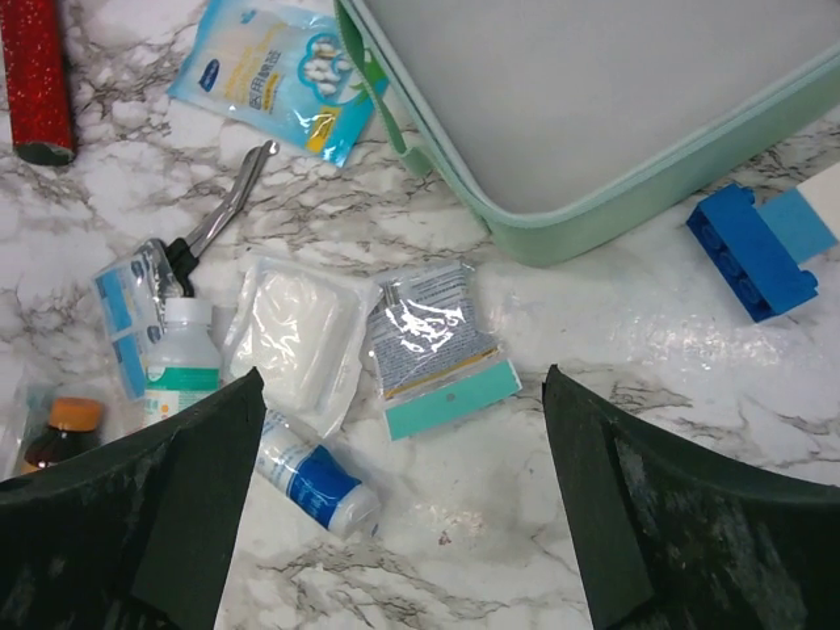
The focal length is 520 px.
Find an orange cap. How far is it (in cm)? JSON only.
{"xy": [74, 414], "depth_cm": 34.8}
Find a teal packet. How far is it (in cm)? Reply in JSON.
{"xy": [267, 66], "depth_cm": 35.4}
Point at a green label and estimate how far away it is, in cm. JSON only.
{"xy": [173, 379], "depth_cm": 31.3}
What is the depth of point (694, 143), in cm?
20.4
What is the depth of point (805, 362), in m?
0.25
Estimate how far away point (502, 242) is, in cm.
27.3
